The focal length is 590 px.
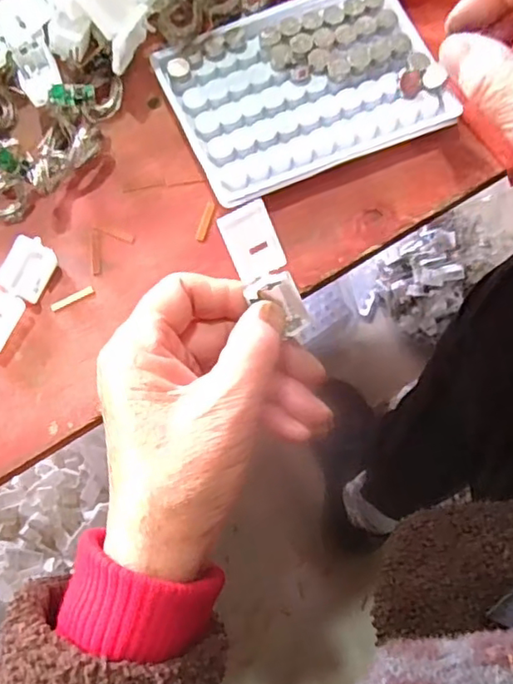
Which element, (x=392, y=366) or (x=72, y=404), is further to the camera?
(x=392, y=366)

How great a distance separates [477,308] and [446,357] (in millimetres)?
51

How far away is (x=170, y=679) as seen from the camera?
7.52 inches

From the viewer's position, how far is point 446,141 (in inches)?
13.20

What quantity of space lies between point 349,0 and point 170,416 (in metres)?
0.252

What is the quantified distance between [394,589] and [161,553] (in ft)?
0.680

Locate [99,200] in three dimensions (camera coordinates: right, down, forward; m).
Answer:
(-0.079, -0.068, 0.303)

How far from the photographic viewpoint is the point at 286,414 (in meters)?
0.255

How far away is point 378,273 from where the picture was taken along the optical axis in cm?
82.7

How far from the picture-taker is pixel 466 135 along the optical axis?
335mm

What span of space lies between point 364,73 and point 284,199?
0.079 m

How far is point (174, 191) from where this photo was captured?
1.010 feet

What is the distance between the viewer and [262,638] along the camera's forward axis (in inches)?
27.39

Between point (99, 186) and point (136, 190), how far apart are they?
19 millimetres

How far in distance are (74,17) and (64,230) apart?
3.92 inches

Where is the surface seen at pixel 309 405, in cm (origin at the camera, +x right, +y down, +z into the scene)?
(2.2, 2.9, 25.3)

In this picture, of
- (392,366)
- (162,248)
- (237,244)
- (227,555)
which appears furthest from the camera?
(392,366)

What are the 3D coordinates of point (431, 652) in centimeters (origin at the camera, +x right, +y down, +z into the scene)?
(6.3, 11.3, 20.6)

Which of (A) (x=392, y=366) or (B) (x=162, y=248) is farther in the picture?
(A) (x=392, y=366)

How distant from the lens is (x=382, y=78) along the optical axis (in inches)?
13.00

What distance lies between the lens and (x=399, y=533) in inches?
15.28

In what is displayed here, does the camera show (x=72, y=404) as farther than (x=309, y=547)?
No

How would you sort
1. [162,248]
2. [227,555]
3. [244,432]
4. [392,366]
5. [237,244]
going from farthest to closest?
[392,366], [227,555], [162,248], [237,244], [244,432]
